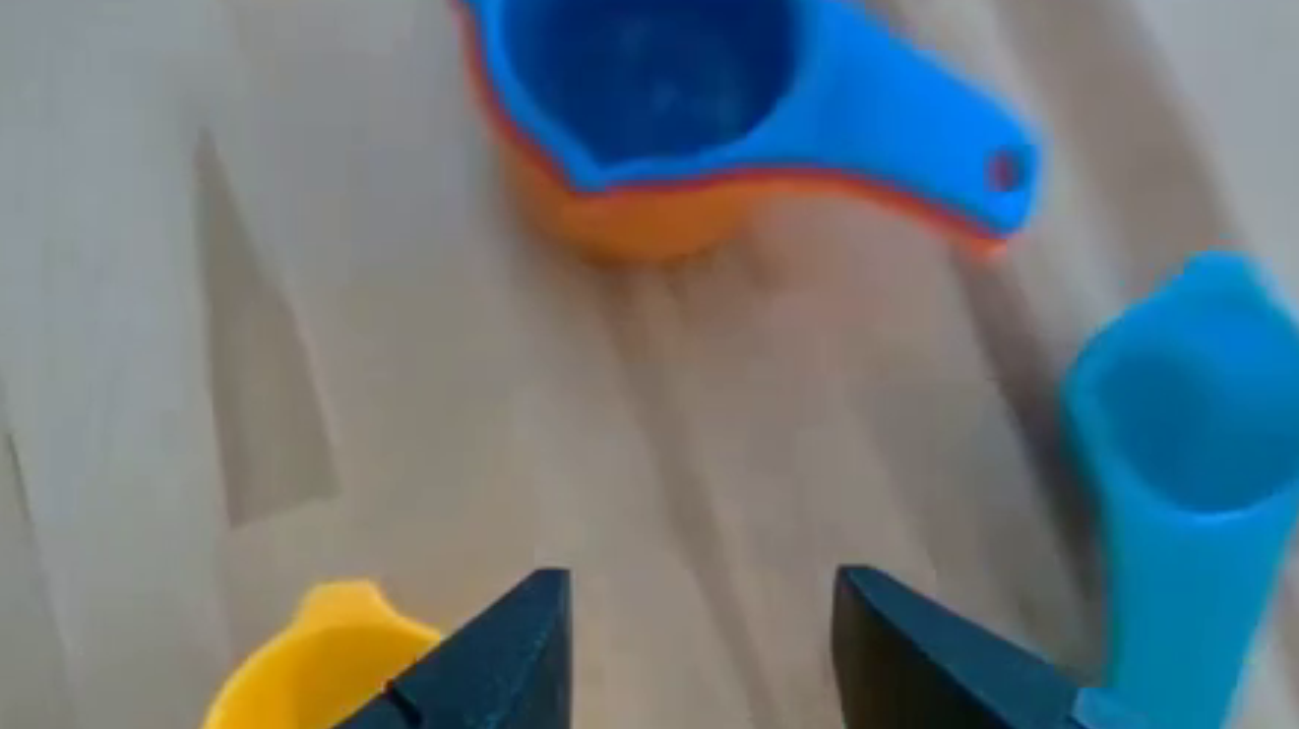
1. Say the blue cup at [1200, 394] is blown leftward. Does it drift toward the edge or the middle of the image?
the middle
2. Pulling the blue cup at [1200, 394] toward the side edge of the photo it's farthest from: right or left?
left
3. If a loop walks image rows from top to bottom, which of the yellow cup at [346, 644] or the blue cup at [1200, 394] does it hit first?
the blue cup
